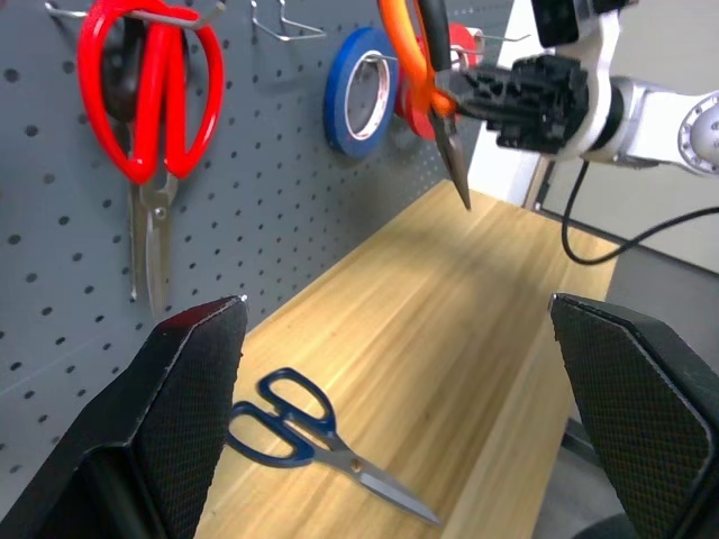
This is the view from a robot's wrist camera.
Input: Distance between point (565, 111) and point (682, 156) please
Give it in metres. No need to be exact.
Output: approx. 0.10 metres
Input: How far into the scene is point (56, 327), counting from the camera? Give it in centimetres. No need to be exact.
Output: approx. 26 centimetres
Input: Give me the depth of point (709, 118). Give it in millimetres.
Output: approx. 294 millimetres
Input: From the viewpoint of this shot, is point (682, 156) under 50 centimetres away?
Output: yes
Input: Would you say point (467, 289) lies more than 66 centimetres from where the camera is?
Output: no
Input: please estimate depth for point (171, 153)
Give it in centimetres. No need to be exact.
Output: approx. 23 centimetres
